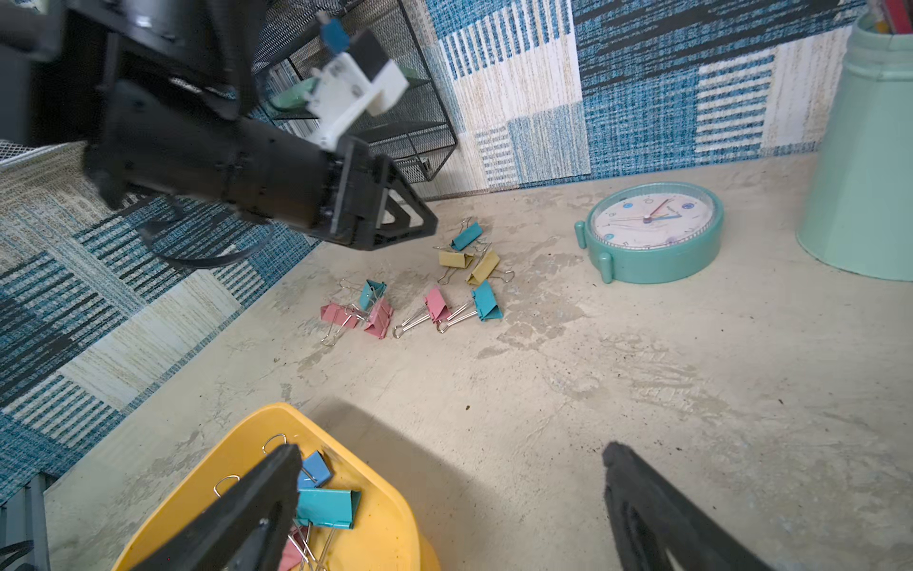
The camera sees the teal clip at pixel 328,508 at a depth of 26.4 cm.
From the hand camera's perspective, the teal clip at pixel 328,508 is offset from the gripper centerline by 18.5 cm down.
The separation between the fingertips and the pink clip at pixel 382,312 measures 35.7 cm.
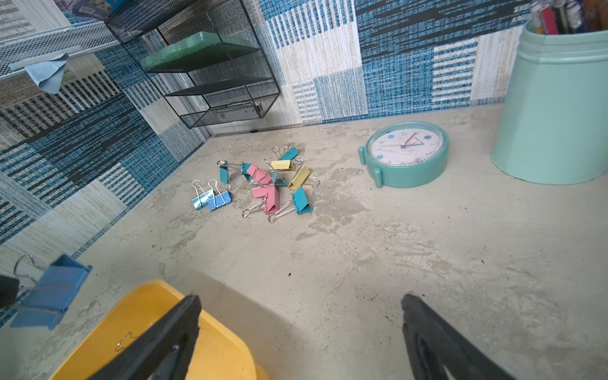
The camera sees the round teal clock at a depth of 34.6 cm.
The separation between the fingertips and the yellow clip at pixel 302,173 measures 35.4 cm.
